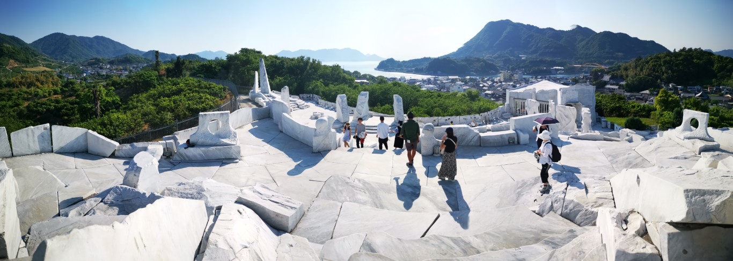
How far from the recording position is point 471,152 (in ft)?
33.9

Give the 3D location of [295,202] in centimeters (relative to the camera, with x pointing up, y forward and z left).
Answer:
(-108, 570, 105)

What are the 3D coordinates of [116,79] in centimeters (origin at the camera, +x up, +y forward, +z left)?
(593, 4412, 2890)

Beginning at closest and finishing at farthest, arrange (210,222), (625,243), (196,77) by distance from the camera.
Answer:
(625,243) < (210,222) < (196,77)

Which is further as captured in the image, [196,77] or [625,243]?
[196,77]

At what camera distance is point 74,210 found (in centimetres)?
493

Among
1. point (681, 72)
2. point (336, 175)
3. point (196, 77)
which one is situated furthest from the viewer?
point (681, 72)

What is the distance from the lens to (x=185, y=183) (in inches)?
225

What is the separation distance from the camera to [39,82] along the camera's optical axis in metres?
45.6

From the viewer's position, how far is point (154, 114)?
1002 inches

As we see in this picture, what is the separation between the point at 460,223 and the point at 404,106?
34.7 meters

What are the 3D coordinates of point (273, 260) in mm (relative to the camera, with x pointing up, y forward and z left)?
(-1387, 4066, 993)

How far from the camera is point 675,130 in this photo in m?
9.88

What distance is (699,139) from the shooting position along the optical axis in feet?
30.2

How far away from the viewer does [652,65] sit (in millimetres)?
68750

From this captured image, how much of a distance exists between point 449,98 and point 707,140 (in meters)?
34.4

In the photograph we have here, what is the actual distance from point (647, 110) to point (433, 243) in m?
41.2

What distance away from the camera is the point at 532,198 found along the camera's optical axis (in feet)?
20.7

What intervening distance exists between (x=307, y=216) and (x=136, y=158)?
10.4ft

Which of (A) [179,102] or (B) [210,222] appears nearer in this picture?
(B) [210,222]

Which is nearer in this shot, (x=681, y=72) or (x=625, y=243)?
(x=625, y=243)

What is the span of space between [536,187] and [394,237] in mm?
3361

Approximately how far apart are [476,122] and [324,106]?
38.4 ft
